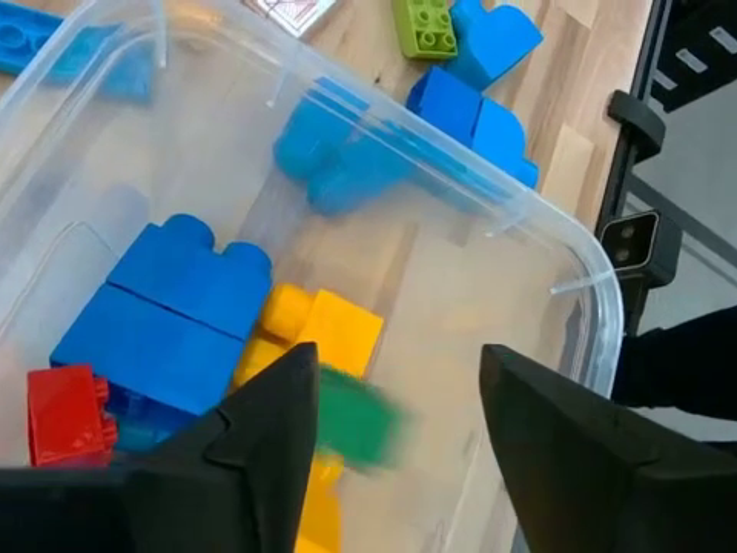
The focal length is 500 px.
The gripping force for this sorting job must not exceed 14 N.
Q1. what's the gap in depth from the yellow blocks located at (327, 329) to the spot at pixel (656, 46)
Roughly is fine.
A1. With the yellow blocks located at (327, 329) set to zero depth, the spot at pixel (656, 46) sits at 8 in.

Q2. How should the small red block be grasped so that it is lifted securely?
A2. By two opposite flat sides

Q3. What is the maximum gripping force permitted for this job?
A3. The maximum permitted gripping force is 14 N.

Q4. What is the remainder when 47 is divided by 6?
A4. Five

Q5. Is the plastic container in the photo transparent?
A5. Yes, the plastic container is transparent.

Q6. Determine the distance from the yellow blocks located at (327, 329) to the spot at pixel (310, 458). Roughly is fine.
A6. The spot at pixel (310, 458) lies at a distance from the yellow blocks located at (327, 329) of about 6 in.

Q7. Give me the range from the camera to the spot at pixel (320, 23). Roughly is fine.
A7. By my estimate, the spot at pixel (320, 23) is 13 in from the camera.

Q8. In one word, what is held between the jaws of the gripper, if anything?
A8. Nothing

